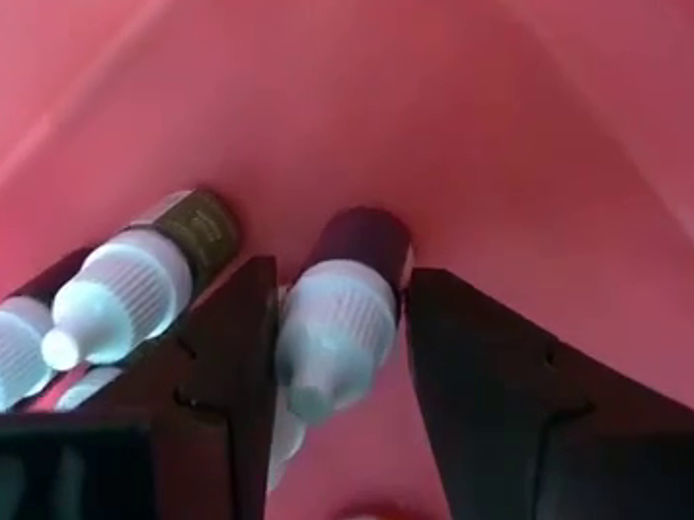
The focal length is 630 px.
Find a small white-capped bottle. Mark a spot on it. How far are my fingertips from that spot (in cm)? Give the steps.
Where the fingertips would meet: at (350, 288), depth: about 11.0 cm
Small white-capped bottle: at (340, 314), depth: about 9.2 cm
Ahead = object depth - fingertip depth = 9.2 - 11.0 = -1.8 cm
Right of the fingertips: about -0.3 cm
Down from the fingertips: about 0.1 cm
Distance = sqrt(ahead^2 + right^2 + down^2) = sqrt((-1.8)^2 + (-0.3)^2 + 0.1^2) = 1.8 cm
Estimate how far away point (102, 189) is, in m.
0.140
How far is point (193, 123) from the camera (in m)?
0.130
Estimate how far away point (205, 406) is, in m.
0.061
